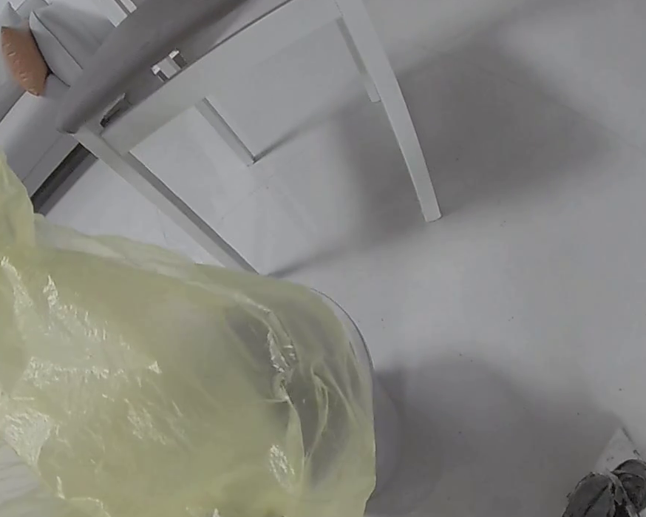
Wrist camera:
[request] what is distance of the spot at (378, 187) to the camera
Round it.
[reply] It's 28 in away.
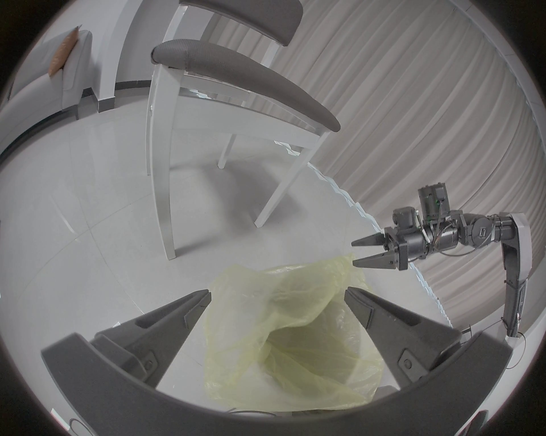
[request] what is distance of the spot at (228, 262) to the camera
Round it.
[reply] It's 17 in away.
